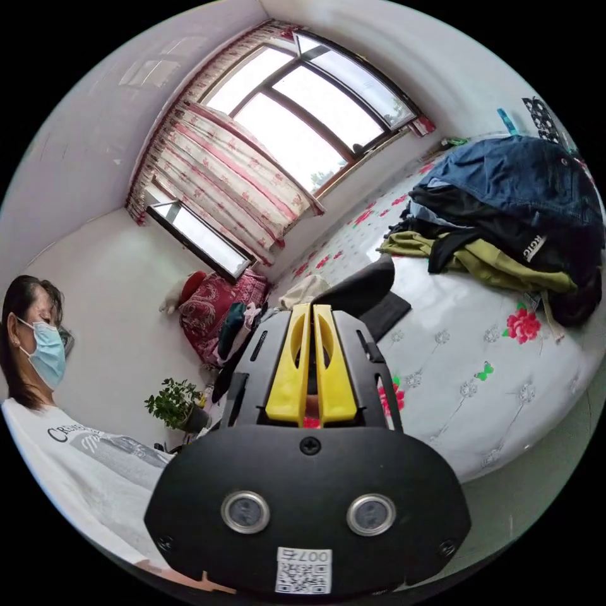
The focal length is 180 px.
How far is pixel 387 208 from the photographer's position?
101.1 centimetres

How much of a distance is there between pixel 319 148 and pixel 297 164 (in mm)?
300

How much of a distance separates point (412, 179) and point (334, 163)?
87.7 centimetres

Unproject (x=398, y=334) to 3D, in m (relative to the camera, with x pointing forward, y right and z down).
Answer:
(0.408, 0.237, 0.067)

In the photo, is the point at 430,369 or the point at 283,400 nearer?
the point at 283,400

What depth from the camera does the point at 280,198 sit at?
1536 mm

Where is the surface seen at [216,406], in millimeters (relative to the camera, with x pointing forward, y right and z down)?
(1008, -603, 674)

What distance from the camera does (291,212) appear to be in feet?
5.292

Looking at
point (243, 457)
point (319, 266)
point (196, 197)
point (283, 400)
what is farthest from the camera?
point (196, 197)

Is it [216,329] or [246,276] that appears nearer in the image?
[216,329]

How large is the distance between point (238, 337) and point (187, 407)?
651 millimetres

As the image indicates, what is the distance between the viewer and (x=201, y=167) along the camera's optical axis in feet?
4.435

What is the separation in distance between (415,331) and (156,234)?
99.09 inches

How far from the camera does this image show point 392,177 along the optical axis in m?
1.293

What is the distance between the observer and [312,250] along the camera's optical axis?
5.686ft

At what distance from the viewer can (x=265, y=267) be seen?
195.8cm

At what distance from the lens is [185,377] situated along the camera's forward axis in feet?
4.285

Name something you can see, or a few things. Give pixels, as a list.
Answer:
- bed (505,391)
- pants (363,287)
